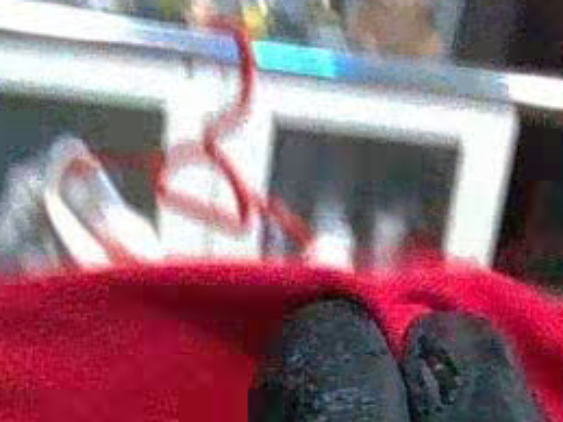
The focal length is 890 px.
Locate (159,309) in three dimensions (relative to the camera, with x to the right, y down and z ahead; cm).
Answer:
(-1.4, 1.2, 10.4)

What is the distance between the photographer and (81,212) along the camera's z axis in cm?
59.2

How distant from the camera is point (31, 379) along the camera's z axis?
105 millimetres

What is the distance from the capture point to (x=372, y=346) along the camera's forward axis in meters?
0.082

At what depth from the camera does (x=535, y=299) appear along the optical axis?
109 mm

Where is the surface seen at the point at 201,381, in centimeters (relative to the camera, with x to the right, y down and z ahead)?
(-0.9, 2.0, 10.3)

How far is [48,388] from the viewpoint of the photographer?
10.5 cm

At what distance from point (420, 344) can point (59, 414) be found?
0.046 meters

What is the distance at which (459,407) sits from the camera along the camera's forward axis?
2.83 inches

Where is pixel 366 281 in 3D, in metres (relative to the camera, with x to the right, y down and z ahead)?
(0.009, 0.008, 0.098)

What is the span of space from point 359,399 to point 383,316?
0.021 metres

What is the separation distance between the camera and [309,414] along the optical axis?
0.070 meters

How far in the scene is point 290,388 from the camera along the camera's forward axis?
0.074 metres

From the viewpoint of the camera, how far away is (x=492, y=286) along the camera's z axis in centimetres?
10.9
